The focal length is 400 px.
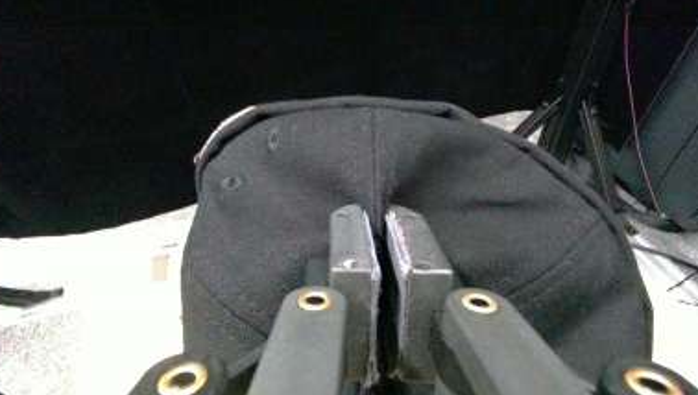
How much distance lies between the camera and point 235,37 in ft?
2.92

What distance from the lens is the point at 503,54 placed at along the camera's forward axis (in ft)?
3.89

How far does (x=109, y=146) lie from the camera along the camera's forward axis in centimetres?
97.0

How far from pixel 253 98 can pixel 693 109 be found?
115.9 cm

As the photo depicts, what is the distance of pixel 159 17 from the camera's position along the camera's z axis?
2.672 feet

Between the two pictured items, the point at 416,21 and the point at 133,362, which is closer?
the point at 133,362

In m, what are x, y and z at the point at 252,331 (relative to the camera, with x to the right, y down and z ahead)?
(-0.027, 0.037, 0.109)

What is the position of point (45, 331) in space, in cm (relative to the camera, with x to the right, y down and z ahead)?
(-84.8, 37.4, 107.1)

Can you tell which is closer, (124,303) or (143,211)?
(124,303)

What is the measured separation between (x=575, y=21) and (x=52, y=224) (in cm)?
159.0

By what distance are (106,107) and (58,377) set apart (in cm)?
69.6

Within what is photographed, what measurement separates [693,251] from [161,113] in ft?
5.11

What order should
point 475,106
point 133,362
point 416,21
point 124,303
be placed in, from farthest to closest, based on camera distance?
point 475,106, point 416,21, point 124,303, point 133,362

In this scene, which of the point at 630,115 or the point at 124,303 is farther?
the point at 630,115

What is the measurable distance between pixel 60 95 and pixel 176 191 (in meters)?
0.37

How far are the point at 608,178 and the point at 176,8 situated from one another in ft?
4.36

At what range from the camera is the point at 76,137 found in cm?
93.0

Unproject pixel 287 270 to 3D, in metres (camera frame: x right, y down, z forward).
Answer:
(-0.017, 0.020, 0.109)

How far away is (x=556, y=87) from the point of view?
132.4 cm

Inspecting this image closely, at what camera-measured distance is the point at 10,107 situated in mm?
845

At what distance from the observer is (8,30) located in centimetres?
75.4

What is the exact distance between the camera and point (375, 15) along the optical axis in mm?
977

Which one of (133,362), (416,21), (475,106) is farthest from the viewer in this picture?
(475,106)
